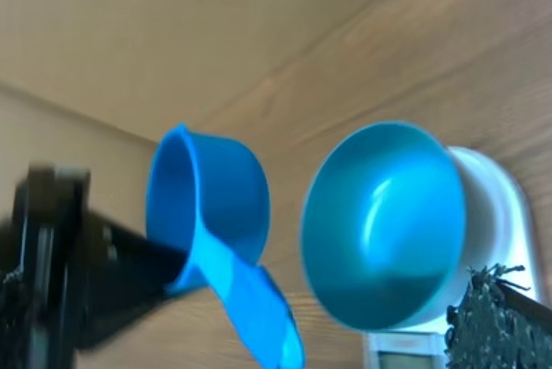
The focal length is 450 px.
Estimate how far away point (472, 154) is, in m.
0.382
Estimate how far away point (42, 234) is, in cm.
19.1
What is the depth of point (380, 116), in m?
0.530
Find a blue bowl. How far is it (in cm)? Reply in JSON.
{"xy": [382, 217], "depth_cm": 42.7}
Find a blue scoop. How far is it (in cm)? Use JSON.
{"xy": [209, 207], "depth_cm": 20.7}
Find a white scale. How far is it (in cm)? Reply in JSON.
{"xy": [405, 350], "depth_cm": 38.6}
